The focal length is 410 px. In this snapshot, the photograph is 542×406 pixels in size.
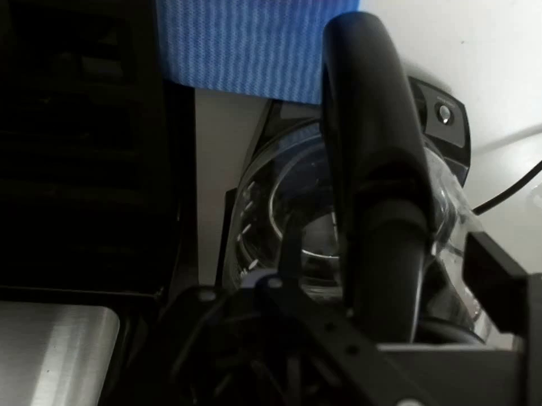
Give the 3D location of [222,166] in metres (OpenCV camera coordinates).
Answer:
(-0.040, -0.031, 0.352)

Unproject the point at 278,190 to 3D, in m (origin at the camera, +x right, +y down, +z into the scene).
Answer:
(0.004, -0.007, 0.228)

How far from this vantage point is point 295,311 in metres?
0.101

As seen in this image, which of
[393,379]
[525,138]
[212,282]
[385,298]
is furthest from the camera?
[212,282]

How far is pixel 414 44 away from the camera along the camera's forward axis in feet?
0.900

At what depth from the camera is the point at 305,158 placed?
0.230 metres

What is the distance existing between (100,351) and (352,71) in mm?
223

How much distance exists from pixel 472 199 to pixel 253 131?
0.207m

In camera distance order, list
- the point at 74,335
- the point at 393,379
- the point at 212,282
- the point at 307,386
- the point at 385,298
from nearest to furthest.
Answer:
the point at 393,379
the point at 307,386
the point at 385,298
the point at 74,335
the point at 212,282

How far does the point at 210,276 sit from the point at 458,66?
1.015 ft

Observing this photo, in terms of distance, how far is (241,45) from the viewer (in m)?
0.256

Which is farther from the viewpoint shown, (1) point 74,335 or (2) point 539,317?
(1) point 74,335

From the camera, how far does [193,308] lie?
11.0 centimetres

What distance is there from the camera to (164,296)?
0.331 metres

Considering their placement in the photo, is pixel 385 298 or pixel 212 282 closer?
pixel 385 298

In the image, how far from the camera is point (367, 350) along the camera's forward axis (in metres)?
0.085

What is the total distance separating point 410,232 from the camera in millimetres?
135

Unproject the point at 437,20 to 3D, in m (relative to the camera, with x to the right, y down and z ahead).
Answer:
(0.109, -0.120, 0.263)

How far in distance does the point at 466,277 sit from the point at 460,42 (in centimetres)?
18.7

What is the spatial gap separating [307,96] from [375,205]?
0.138 metres

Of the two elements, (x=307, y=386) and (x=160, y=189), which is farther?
(x=160, y=189)

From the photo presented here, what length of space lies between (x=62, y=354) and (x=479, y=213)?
13.45 inches

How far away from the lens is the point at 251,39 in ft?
0.836
